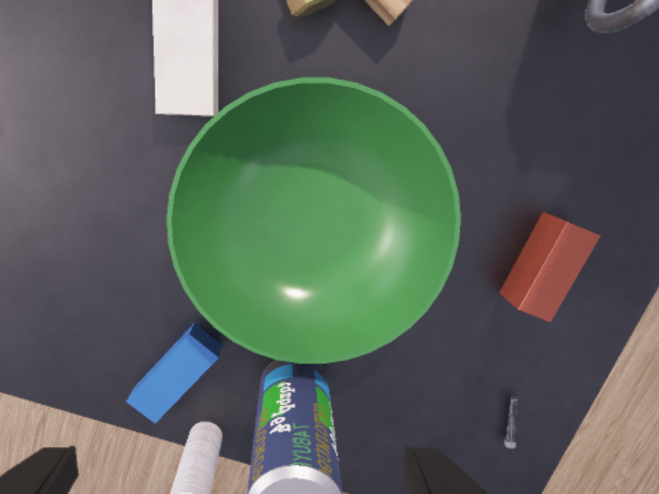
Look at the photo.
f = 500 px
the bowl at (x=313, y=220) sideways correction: right: 31 mm
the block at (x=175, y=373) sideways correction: left: 71 mm
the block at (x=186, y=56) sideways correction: left: 51 mm
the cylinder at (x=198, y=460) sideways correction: left: 52 mm
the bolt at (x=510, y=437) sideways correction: right: 190 mm
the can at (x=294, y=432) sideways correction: right: 16 mm
